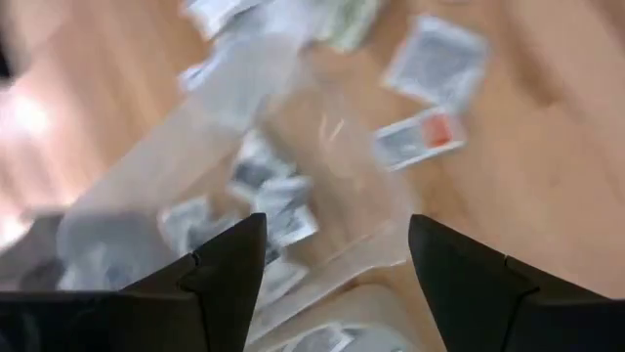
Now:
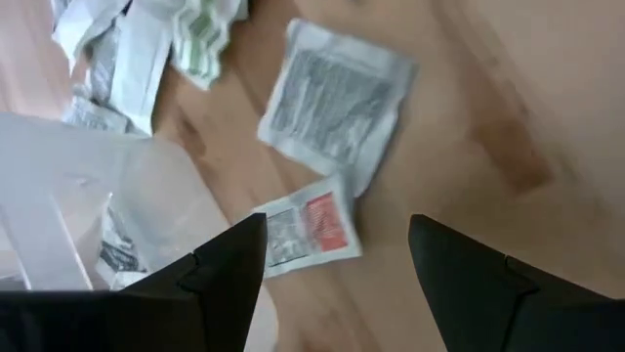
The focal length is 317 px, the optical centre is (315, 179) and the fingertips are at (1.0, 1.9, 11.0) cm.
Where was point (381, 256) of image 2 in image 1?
[472, 147]
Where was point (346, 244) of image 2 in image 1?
[454, 140]
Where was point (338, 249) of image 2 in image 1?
[447, 144]
